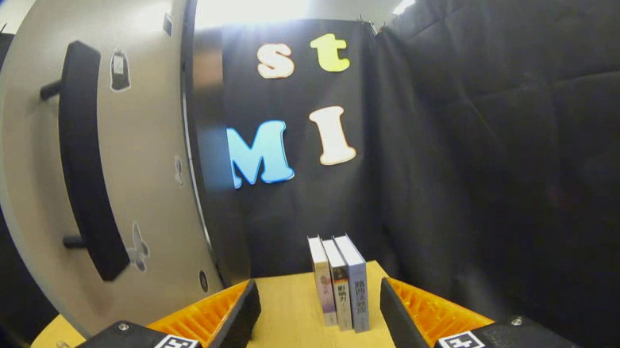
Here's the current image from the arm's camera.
The surface at x=418, y=91 and the surface at x=142, y=187: which of them is farther from the lens?
Answer: surface at x=418, y=91
The door seen at x=128, y=140 and the surface at x=352, y=34: which of them is farther from the lens?
Answer: surface at x=352, y=34
The surface at x=377, y=307 and the surface at x=290, y=241: which of them is farther from the lens?
Answer: surface at x=290, y=241
What's the distance to the surface at x=270, y=28 from the camera position in inches?
Answer: 45.4
is the surface at x=298, y=24 further away than 30 inches from cam
Answer: yep
Distance between the door seen at x=128, y=140 and the surface at x=270, y=28 please
Report lengths in inches.
Answer: 50.8
